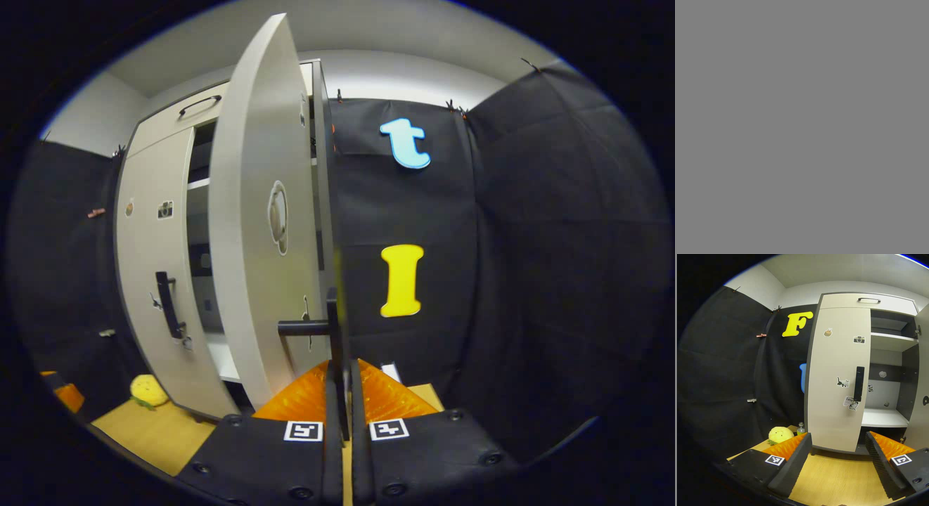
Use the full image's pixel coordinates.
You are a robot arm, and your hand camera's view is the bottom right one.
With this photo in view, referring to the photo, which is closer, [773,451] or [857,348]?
[773,451]

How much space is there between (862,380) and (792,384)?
2.348 feet

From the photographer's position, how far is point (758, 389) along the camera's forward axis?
1.098m

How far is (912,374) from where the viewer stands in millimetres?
341

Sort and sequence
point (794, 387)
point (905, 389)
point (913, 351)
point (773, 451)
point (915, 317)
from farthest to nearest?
1. point (794, 387)
2. point (905, 389)
3. point (913, 351)
4. point (915, 317)
5. point (773, 451)

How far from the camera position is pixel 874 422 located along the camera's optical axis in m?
0.387

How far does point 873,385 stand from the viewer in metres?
0.610

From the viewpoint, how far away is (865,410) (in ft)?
1.843

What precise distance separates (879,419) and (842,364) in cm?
35.4

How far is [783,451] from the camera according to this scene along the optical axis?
0.329 feet

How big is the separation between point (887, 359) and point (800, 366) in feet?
2.254

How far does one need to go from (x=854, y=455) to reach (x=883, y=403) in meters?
0.437

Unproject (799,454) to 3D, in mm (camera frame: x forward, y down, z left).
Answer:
(98, 90, 11)

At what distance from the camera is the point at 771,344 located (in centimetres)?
109.3

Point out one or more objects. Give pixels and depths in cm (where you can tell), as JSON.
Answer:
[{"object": "little bottle", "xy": [800, 428], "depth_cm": 68.2}, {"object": "wooden tabletop", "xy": [839, 478]}, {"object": "shoe cabinet", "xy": [867, 301], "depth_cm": 34.8}, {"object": "yellow plush toy", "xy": [780, 434], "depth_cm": 68.6}]

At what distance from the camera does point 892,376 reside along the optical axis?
1.753 ft

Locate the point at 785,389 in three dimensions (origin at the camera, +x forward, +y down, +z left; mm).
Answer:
(1030, 98, 160)

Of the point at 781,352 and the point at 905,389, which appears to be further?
the point at 781,352
